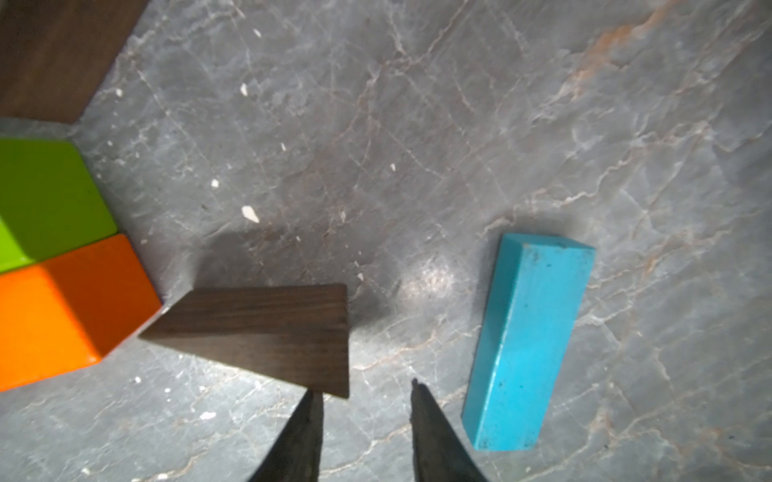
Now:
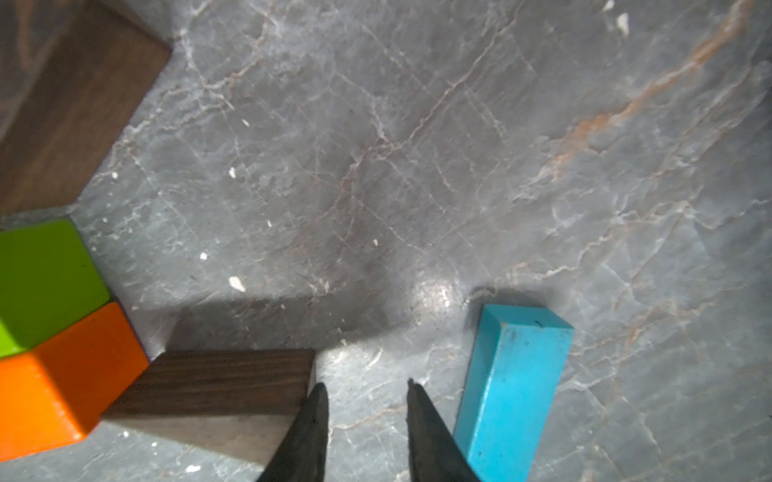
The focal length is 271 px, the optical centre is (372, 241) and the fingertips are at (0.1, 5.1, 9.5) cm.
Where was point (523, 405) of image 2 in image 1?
[544, 332]
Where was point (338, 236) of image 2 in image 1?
[354, 160]
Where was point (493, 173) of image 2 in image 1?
[514, 91]
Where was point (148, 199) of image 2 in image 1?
[155, 120]
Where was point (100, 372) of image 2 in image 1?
[113, 299]
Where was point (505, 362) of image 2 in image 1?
[527, 286]
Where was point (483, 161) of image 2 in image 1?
[503, 77]
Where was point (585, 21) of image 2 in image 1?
out of view
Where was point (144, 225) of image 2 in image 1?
[151, 149]
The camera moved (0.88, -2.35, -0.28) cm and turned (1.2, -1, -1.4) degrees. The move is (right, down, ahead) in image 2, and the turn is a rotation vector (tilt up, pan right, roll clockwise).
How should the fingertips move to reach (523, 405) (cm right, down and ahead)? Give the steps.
In image 1: (544, 332)
Lens distortion: small
Corrected for the turn = (544, 332) rotated by (-1.2, 1, 1.4) degrees = (550, 344)
Parallax in y = 344 - 405 = -61 px
Pixels from centre = 344 - 241 = 103 px
Depth = (focal length · move down - pixels from centre · move ahead) / parallax = (271 · (-2.35) - 103 · (-0.28)) / (-61) = (-636.85 - (-28.84)) / (-61) = -608.01 / (-61) = 10.0 cm
Right of the camera ≈ 5.6 cm
Down from the camera ≈ 5.7 cm
From the fingertips = (right, down, depth) - fingertips = (5.6, 5.7, 10.0) - (0.1, 5.1, 9.5) = (5.5, 0.6, 0.5) cm
Is that point where the fingertips would close? no
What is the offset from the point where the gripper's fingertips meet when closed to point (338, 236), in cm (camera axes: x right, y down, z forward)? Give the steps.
In image 1: (354, 160)
Lens distortion: small
Corrected for the turn = (354, 160) rotated by (-1.2, 1, 1.4) degrees = (361, 166)
Parallax in y = 166 - 236 = -70 px
Pixels from centre = 166 - 241 = -75 px
Depth = (focal length · move down - pixels from centre · move ahead) / parallax = (271 · (-2.35) - (-75) · (-0.28)) / (-70) = (-636.85 - 21) / (-70) = -657.85 / (-70) = 9.4 cm
Right of the camera = (x - centre x) · depth / focal length = (338 - 372) · 9.4 / 271 = -1.2 cm
Down from the camera = (y - centre y) · depth / focal length = (236 - 241) · 9.4 / 271 = -0.2 cm
From the fingertips = (right, down, depth) - fingertips = (-1.2, -0.2, 9.4) - (0.1, 5.1, 9.5) = (-1.3, -5.3, -0.1) cm
Is that point where the fingertips would close? no
